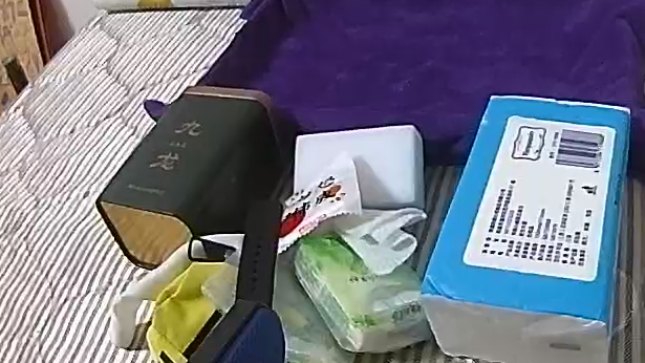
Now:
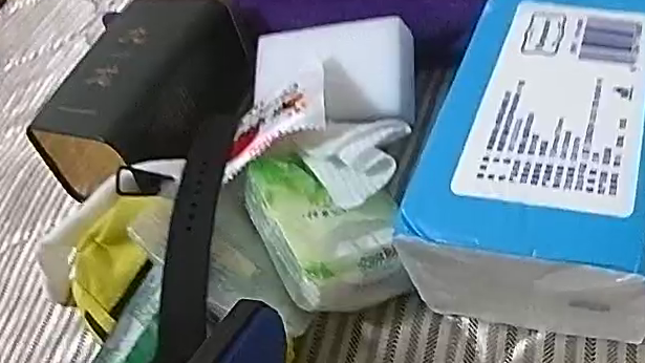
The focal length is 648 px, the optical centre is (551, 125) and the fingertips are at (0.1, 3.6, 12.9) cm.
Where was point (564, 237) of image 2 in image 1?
[547, 295]
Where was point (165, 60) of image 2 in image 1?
[218, 151]
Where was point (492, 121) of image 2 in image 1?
[491, 211]
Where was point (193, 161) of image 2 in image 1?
[249, 235]
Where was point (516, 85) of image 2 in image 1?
[509, 184]
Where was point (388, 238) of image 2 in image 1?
[413, 298]
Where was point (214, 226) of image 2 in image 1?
[273, 288]
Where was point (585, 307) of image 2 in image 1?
[562, 348]
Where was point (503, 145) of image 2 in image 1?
[501, 229]
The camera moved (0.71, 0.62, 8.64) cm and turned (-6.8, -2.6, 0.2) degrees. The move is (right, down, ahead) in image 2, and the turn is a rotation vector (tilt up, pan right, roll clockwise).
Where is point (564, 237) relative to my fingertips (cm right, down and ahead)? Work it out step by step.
In image 1: (547, 295)
Lens distortion: too large to triangulate
Depth ≈ 20.9 cm
Right of the camera = (x - centre x) · depth / focal length = (564 - 551) · 20.9 / 648 = 0.4 cm
Down from the camera = (y - centre y) · depth / focal length = (237 - 125) · 20.9 / 648 = 3.6 cm
Offset = (right, down, depth) - fingertips = (0.4, 3.6, 20.9) - (0.1, 3.6, 12.9) = (0.3, 0.0, 8.0) cm
Between the fingers? no
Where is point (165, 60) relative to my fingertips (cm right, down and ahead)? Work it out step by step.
In image 1: (218, 151)
Lens distortion: too large to triangulate
Depth ≈ 28.2 cm
Right of the camera ≈ -19.4 cm
Down from the camera ≈ -3.3 cm
Offset = (right, down, depth) - fingertips = (-19.4, -3.3, 28.2) - (0.1, 3.6, 12.9) = (-19.5, -6.9, 15.3) cm
Between the fingers? no
